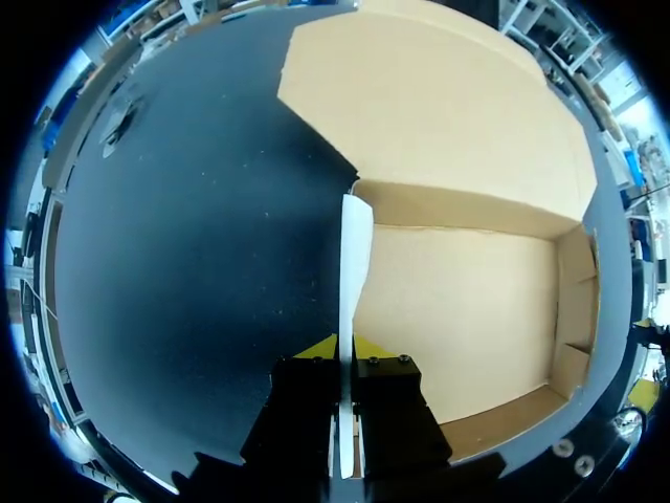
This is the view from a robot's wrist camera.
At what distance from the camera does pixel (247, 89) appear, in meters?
0.139

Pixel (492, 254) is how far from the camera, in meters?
0.123

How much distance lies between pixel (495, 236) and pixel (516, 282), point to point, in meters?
0.038

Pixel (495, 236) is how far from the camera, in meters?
0.125

